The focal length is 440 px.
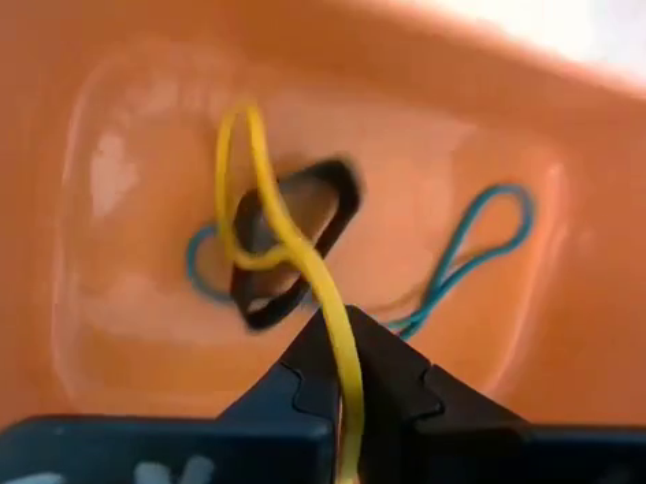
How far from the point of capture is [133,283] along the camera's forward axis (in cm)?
13.3

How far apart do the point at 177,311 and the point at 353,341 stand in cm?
7.6

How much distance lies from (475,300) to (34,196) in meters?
0.158

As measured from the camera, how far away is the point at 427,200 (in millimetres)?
163

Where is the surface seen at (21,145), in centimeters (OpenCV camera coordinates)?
(-8.3, -2.6, 11.4)

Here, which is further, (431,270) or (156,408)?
(431,270)

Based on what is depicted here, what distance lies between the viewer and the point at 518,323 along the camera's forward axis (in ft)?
0.613

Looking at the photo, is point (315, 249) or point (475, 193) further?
point (475, 193)

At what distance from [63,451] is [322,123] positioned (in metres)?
0.124

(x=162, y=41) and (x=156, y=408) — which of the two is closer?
(x=162, y=41)

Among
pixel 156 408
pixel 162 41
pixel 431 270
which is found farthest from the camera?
pixel 431 270

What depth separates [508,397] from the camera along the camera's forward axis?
0.184 meters

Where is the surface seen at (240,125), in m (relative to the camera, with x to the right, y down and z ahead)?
(-0.026, -0.036, 0.134)

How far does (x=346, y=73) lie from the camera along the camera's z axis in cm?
13.2

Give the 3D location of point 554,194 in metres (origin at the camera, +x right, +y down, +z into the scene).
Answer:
(0.089, -0.018, 0.179)

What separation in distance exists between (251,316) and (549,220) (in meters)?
0.123

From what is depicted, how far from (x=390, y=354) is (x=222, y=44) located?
3.75 inches

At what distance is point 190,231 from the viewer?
5.35 inches

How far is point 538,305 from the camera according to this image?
7.26 inches

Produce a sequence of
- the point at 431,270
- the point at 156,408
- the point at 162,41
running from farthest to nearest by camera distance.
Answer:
the point at 431,270 > the point at 156,408 > the point at 162,41

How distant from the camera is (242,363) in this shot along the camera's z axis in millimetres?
151

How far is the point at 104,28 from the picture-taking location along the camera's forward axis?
0.113 meters

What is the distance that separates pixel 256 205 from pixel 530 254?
0.376 ft
